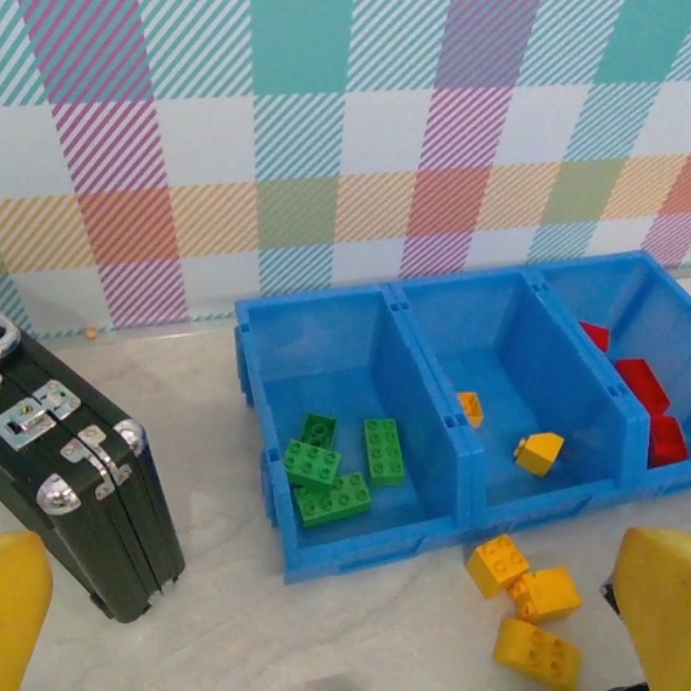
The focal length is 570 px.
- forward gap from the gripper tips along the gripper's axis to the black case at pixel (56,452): 17.3 cm
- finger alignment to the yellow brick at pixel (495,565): right 13.5 cm and down 28.0 cm
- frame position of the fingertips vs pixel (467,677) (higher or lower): higher
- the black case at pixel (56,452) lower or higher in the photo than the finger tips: higher
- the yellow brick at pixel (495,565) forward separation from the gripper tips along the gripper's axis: 25.8 cm
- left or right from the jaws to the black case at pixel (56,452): left
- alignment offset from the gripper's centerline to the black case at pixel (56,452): left 14.2 cm and down 10.7 cm
